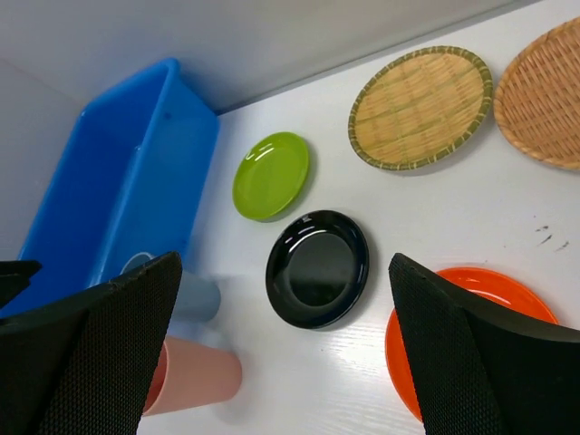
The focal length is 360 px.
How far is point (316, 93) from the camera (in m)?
0.59
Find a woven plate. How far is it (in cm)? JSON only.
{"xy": [426, 103], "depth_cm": 44.6}
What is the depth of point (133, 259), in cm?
50.4
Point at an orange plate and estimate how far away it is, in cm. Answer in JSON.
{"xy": [490, 285], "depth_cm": 32.7}
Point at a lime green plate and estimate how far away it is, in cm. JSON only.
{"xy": [270, 177], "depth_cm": 56.6}
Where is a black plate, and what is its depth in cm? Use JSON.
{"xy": [317, 271], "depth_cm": 44.8}
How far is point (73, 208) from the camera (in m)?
0.77
